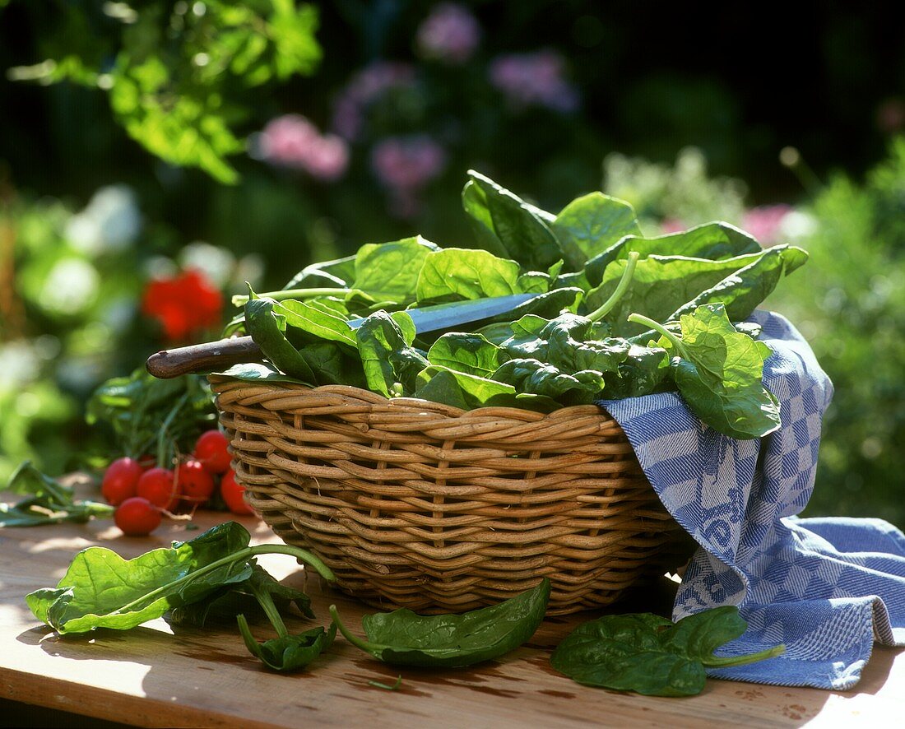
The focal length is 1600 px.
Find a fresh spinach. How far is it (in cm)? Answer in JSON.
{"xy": [540, 331], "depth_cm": 91.7}
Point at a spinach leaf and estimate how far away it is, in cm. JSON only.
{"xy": [150, 578], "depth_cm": 93.5}
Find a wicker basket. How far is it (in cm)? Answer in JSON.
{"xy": [449, 495], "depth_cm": 88.8}
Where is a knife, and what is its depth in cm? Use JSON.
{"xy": [252, 350], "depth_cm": 95.8}
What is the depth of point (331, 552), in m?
0.950
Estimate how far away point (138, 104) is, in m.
1.301
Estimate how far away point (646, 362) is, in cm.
90.7
